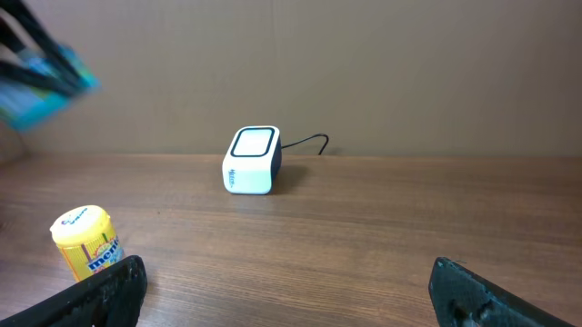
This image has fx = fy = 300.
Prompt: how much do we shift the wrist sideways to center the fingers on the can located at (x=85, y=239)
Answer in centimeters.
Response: Left: 22.2 cm

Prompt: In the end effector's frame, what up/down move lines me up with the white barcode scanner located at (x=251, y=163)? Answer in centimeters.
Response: Down: 14.0 cm

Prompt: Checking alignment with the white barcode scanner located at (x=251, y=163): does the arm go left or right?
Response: Left

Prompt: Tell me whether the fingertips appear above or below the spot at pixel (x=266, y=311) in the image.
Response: Above

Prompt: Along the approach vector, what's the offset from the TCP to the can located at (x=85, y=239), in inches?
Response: 7.1 in

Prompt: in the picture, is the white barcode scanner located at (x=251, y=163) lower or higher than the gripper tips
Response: Higher

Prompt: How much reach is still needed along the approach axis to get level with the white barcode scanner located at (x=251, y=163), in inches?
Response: 15.2 in

